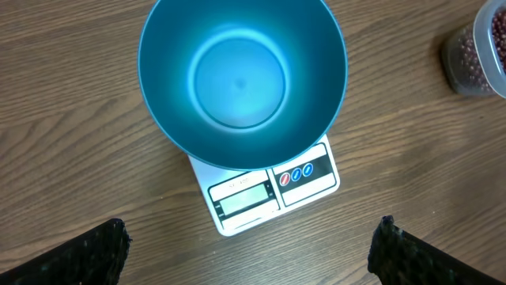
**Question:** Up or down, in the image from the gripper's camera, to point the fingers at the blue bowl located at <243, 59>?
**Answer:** Up.

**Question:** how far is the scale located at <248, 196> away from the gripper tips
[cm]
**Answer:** 19 cm.

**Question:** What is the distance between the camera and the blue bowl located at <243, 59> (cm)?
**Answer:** 26 cm.

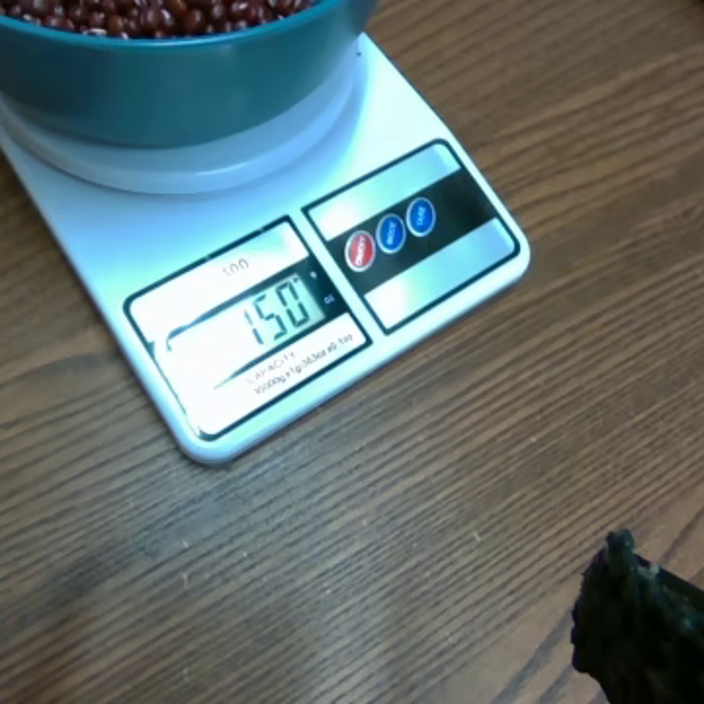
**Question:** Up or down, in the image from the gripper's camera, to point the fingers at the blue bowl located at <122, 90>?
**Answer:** Up.

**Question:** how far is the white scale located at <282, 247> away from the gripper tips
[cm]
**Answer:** 15 cm.

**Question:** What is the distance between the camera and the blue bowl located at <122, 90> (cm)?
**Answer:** 17 cm.

